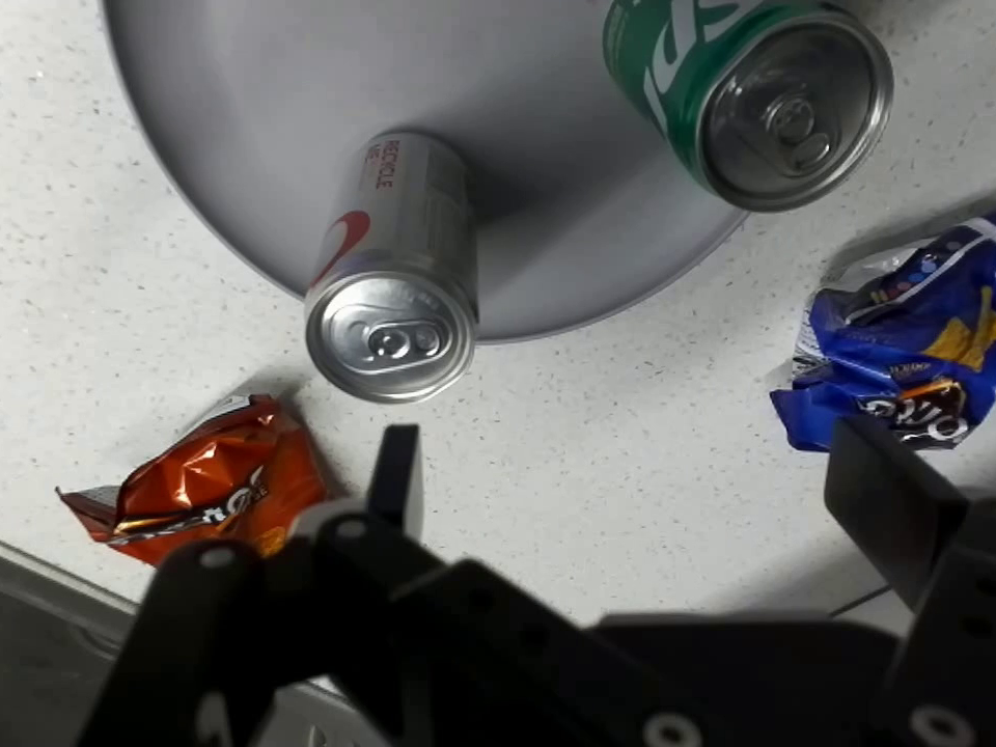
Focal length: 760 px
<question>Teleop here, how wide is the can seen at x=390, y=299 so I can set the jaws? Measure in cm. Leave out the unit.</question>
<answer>5.0</answer>
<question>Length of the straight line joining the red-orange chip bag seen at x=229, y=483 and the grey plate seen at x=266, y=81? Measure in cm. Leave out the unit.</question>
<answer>18.0</answer>
